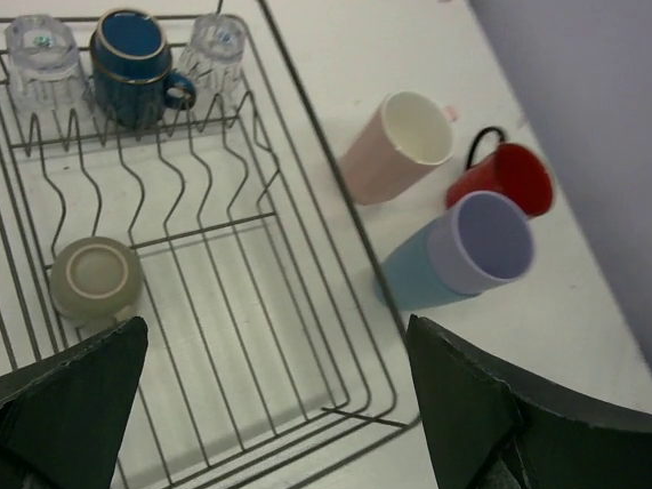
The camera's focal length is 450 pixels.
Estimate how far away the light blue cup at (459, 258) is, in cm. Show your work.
True size: about 7.1 cm
Edge pixels: (443, 215), (474, 295)
Size in pixels = sqrt((474 - 443)^2 + (295 - 215)^2) = 86 px
Distance = focal length * true size / size in pixels = 450 * 7.1 / 86 = 37.2 cm
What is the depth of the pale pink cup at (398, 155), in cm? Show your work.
True size: about 7.2 cm
Edge pixels: (372, 118), (416, 180)
Size in pixels = sqrt((416 - 372)^2 + (180 - 118)^2) = 76 px
Distance = focal length * true size / size in pixels = 450 * 7.2 / 76 = 42.6 cm
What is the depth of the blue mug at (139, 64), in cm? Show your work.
True size: about 7.2 cm
Edge pixels: (95, 90), (170, 48)
Size in pixels = sqrt((170 - 95)^2 + (90 - 48)^2) = 86 px
Distance = focal length * true size / size in pixels = 450 * 7.2 / 86 = 37.7 cm
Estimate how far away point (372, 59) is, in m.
0.58
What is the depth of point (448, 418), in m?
0.11
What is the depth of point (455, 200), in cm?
53.3
